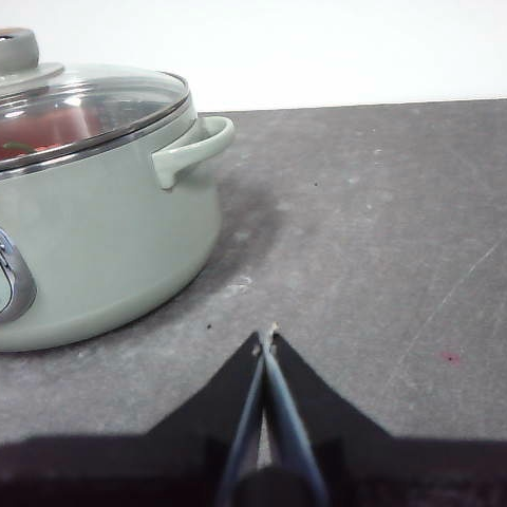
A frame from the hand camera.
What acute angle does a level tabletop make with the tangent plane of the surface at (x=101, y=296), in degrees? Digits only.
89
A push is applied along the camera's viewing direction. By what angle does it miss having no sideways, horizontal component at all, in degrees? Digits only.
58
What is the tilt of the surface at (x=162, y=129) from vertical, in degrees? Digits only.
16
